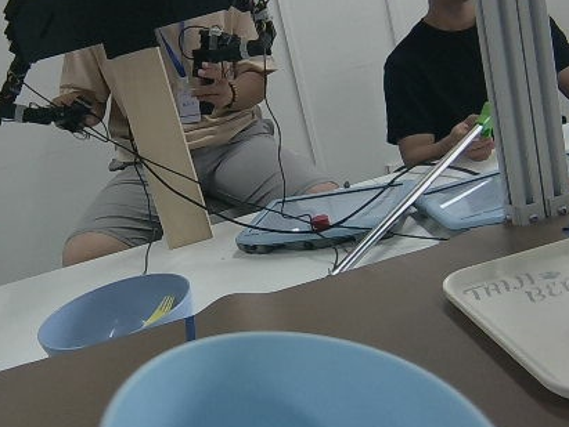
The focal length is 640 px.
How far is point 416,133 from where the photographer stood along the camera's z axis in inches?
66.41

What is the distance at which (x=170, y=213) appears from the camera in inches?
49.65

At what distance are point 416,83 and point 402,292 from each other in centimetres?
115.5

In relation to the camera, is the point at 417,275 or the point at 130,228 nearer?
the point at 417,275

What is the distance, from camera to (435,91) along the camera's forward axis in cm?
168.4

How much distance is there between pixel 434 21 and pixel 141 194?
896 millimetres

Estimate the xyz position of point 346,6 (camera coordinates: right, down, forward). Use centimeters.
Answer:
(23.9, -80.4, 251.6)

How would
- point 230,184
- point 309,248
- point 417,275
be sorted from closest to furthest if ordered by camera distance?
point 417,275
point 309,248
point 230,184

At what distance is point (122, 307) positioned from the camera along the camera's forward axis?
2.839 feet

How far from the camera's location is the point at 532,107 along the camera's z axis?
2.213ft

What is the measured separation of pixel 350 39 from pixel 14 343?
191.1 centimetres

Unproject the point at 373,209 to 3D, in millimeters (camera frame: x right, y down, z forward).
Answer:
(151, -7, 1123)

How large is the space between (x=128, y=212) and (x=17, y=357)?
57.0 cm

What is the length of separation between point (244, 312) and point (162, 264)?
572 millimetres

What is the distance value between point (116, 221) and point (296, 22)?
135.5 centimetres

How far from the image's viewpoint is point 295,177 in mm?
1494

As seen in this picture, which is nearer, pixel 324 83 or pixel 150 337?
pixel 150 337

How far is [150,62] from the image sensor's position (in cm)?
119.3

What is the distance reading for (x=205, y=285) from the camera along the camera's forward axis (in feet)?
3.461

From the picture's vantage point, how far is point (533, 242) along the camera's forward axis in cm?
66.7

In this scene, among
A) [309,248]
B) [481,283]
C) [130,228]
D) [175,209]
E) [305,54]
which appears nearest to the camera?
[481,283]

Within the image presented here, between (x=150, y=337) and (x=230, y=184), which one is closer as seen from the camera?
(x=150, y=337)

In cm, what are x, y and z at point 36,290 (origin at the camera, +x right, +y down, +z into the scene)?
(-48.8, 15.3, 123.7)
